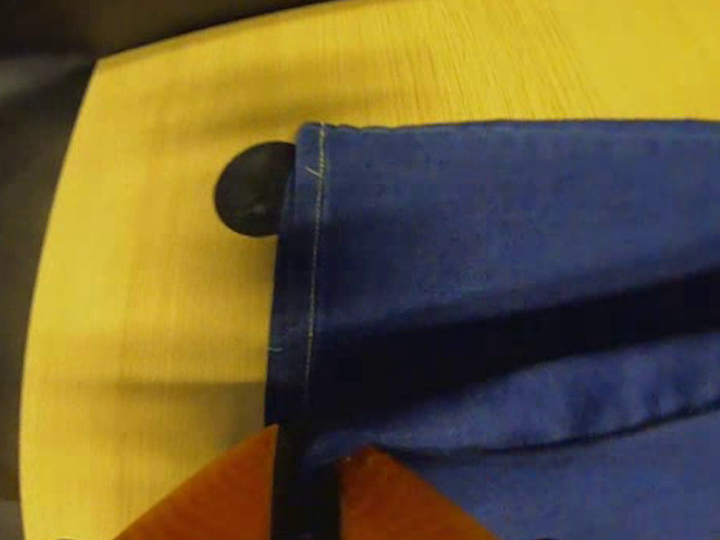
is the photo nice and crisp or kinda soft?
it's kinda soft and a bit grainy, with fine detail smeared.
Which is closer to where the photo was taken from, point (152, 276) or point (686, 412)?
point (686, 412)
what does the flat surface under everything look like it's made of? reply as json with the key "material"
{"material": "wood or wood-look laminate"}
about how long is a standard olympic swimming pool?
50 metres
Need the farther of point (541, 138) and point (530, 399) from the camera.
point (541, 138)
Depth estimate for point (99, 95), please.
36.3 cm
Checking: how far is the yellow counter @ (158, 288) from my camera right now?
30.7 cm
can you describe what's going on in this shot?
a piece of dark blue fabric with a stitched hem lies on a yellowish wood-grain tabletop, partly covering a round black disc. two orange gripper fingers poke in from the bottom, right at the edge of the cloth.
